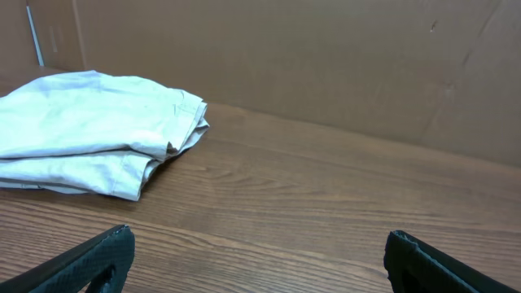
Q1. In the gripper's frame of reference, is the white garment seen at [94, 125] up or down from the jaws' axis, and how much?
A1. Down: 5.9 centimetres.

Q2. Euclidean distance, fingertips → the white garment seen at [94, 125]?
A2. Around 35.3 centimetres.

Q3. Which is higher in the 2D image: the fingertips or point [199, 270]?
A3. The fingertips.

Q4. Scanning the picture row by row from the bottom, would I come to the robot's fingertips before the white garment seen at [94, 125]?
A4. Yes.

